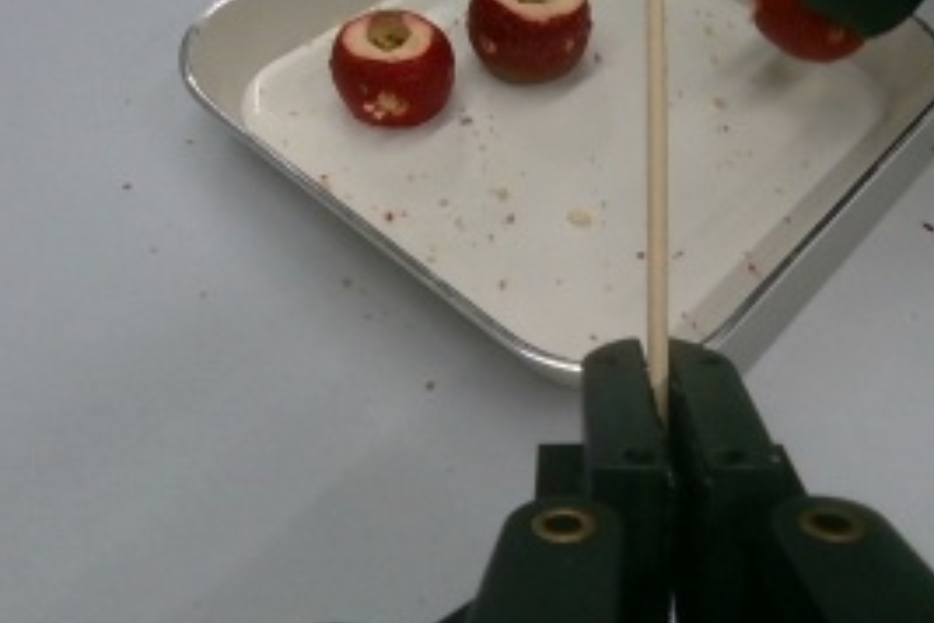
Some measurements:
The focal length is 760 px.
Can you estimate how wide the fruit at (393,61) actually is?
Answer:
Around 2.9 centimeters.
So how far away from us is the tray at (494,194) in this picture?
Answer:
Around 18.0 centimeters.
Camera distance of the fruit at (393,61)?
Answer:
Around 17.5 centimeters.
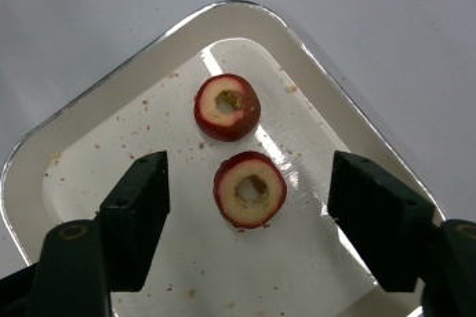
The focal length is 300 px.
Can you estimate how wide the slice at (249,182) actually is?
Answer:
Around 2.7 centimeters.
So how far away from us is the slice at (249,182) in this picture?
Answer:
Around 12.3 centimeters.
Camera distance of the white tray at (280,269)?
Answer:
Around 13.0 centimeters.
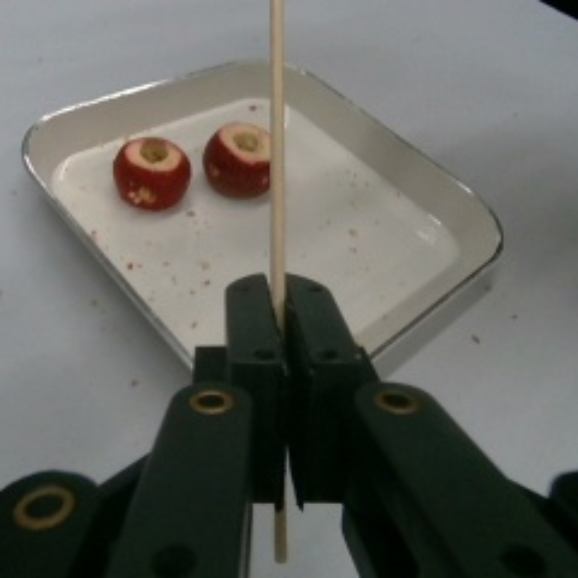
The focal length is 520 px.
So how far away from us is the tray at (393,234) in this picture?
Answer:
Around 21.9 centimeters.
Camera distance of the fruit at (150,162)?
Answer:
Around 20.5 centimeters.
